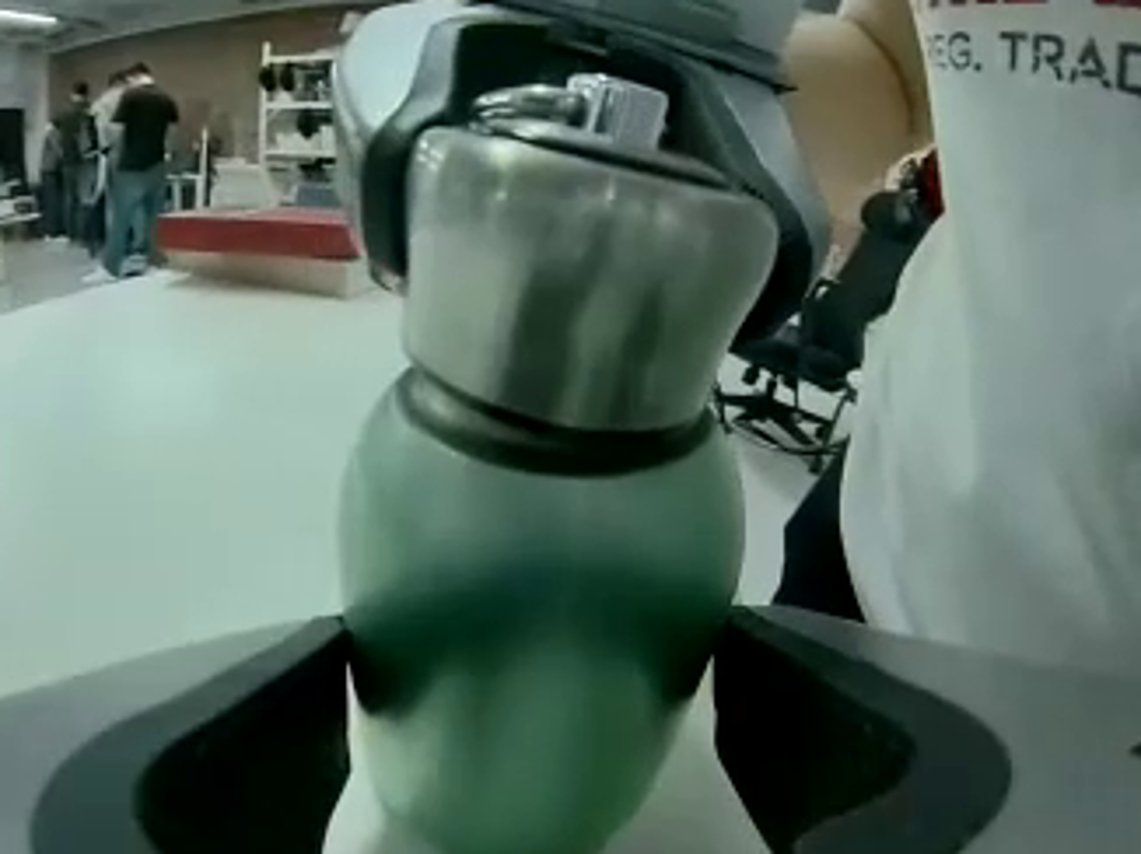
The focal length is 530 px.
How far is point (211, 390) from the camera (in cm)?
29.7
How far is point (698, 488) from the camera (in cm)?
8.4
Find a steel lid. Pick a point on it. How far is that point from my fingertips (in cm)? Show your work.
Where the fingertips would meet: pixel (563, 603), depth ≈ 11.0 cm
Steel lid: pixel (575, 260), depth ≈ 6.7 cm
Ahead = object depth - fingertip depth = 6.7 - 11.0 = -4.3 cm
Right of the fingertips ≈ -0.2 cm
Down from the fingertips ≈ -6.6 cm
Total distance = √(ahead² + right² + down²) = √((-4.3)² + (-0.2)² + (-6.6)²) = 7.9 cm
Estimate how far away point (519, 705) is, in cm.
8.4
